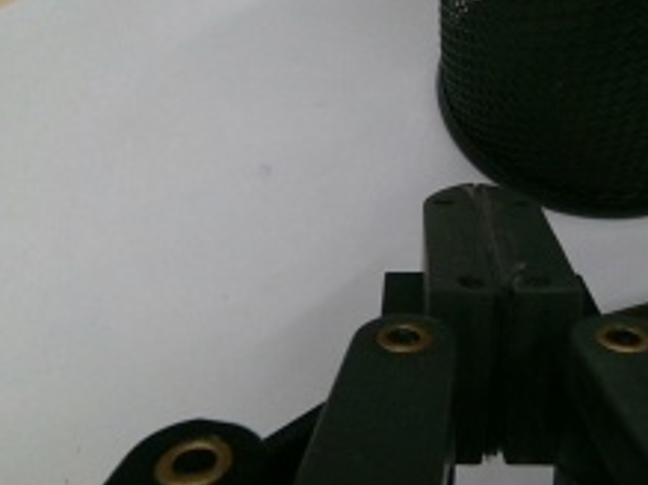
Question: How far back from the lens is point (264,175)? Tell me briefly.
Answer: Point (264,175) appears at a camera distance of 7 inches.

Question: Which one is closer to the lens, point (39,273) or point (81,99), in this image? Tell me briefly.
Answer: Of point (39,273) and point (81,99), the shallower in depth is point (39,273).

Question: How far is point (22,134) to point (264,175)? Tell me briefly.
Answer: The straight-line distance between point (22,134) and point (264,175) is 3 inches.

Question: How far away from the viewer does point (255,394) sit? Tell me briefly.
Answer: The z-distance from the camera to point (255,394) is 5 inches.

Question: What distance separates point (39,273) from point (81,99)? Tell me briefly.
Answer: The actual distance between point (39,273) and point (81,99) is close to 2 inches.

